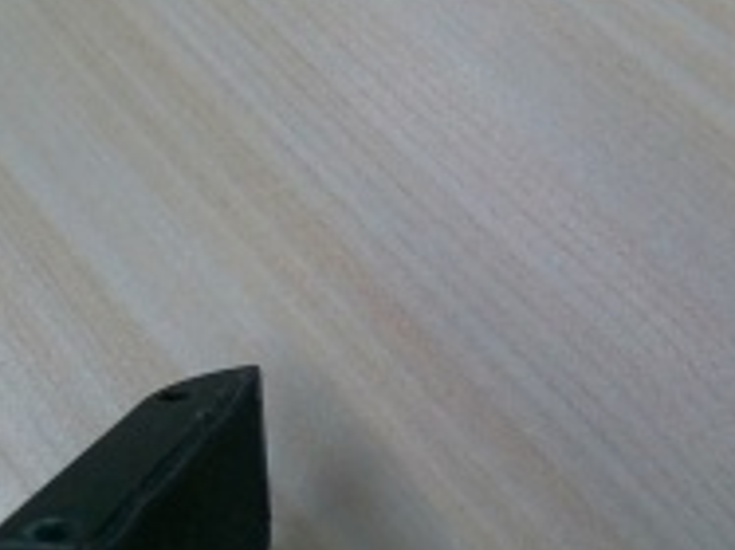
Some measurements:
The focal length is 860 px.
Prompt: need distance pixel <37, 383> to pixel <402, 493>
In cm, please.
Response: Roughly 5.1 centimetres

Prompt: closest to cam between pixel <402, 493> and pixel <21, 49>?
Response: Pixel <402, 493>

Prompt: What distance is pixel <524, 1> from the camera at, in cm?
Response: Roughly 13.4 centimetres

Prompt: Compute the depth of pixel <37, 383> in camera coordinates. In cm, please.
Response: Roughly 12.0 centimetres

Prompt: How far into the scene is pixel <619, 84>, counting from the camera, in cm?
Response: Roughly 12.6 centimetres

